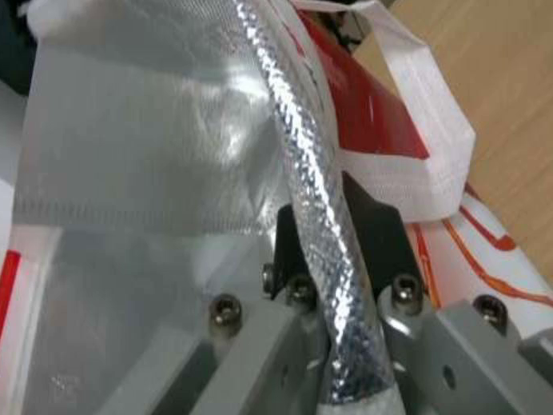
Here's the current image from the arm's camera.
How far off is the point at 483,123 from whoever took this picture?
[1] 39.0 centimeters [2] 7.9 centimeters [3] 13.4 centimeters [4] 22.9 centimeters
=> 1
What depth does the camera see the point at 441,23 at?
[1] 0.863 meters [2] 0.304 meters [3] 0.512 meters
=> 3
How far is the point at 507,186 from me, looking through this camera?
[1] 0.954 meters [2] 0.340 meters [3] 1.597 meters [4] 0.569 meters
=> 2
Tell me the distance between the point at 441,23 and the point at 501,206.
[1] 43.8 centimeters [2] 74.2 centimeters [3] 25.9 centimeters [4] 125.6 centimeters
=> 3
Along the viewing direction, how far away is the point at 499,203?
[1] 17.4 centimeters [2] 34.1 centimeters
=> 2
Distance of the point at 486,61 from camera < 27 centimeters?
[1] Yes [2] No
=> 2
